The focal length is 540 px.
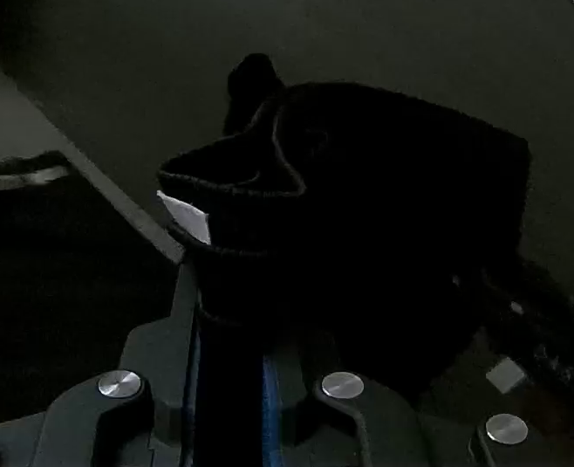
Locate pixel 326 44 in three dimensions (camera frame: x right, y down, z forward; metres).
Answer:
(0.097, -0.429, 1.168)

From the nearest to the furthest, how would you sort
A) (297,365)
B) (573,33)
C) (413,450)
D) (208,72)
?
(413,450)
(297,365)
(573,33)
(208,72)

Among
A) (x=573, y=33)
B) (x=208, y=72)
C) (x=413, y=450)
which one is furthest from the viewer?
(x=208, y=72)

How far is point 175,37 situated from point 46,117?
19.76 inches

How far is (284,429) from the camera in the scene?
0.081 metres

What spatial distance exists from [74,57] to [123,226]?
3.275 feet

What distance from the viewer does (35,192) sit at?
515 millimetres

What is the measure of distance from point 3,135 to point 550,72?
1.385 metres

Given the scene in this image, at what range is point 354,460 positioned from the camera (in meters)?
0.075

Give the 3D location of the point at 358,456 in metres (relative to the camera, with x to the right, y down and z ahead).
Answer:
(0.011, 0.034, 0.074)

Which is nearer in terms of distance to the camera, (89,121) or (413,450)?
(413,450)

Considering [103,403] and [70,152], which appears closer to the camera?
[103,403]

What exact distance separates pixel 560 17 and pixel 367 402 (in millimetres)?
1215

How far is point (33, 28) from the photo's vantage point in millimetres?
1342

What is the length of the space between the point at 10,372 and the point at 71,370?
52 millimetres

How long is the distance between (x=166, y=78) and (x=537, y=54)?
0.918 metres

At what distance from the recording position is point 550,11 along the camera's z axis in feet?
3.327

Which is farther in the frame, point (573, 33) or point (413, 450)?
point (573, 33)

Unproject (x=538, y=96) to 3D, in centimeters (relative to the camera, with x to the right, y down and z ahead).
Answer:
(58.0, -28.5, 108.6)

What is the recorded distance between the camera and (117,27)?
127.8 centimetres

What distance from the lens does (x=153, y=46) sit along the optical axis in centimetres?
127.4

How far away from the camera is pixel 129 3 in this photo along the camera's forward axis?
4.081 feet

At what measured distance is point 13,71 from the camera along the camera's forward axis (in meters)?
1.414
